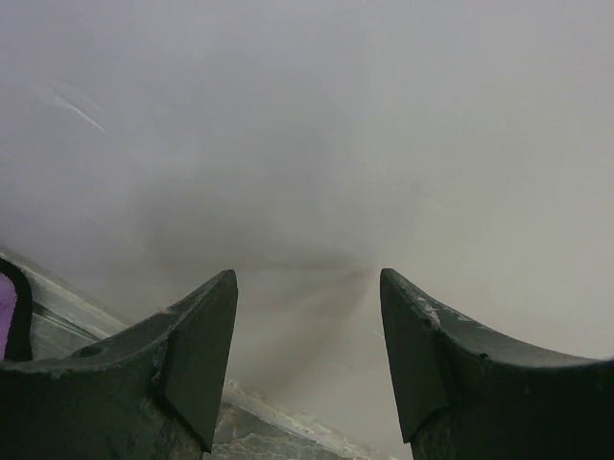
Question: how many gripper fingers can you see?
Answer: There are two gripper fingers in view.

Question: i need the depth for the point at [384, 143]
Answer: 12.4 centimeters

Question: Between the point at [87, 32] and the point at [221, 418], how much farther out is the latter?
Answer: 13.4 centimeters

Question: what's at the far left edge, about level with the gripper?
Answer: It's something purple with a thick black edge, only partly in view.

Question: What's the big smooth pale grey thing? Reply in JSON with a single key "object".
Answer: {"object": "plain flat surface, possibly a wall or panel"}

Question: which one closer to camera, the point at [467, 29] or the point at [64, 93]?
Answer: the point at [467, 29]

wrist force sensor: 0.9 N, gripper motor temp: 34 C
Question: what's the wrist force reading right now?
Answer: The wrist force sensor reads 0.9 N.

